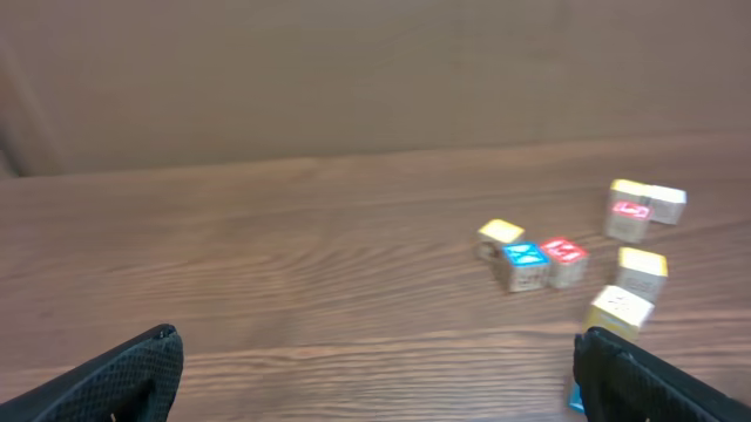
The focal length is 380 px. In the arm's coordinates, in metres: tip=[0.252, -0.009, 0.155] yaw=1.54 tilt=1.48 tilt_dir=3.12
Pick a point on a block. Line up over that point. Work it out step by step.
Block: pixel (642, 265)
Spot straight below the gripper: below the image
Error right in the image: about 0.217 m
Error up in the image: about 0.185 m
Image right, in the arm's axes = (cos(yaw), sin(yaw)) = (cos(1.54), sin(1.54)) = (0.031, 1.000)
Image up, in the arm's axes = (-sin(yaw), cos(yaw)) = (-1.000, 0.031)
Move = error right * image right + error up * image up = 0.217 * (0.031, 1.000) + 0.185 * (-1.000, 0.031) = (-0.178, 0.223) m
Target = tip + move = (0.252, -0.009) + (-0.178, 0.223) = (0.074, 0.214) m
Length of the move = sqrt((-0.178)^2 + 0.223^2) = 0.285 m
Lined up already (within 0.02 m)? 0.285 >= 0.02, so no
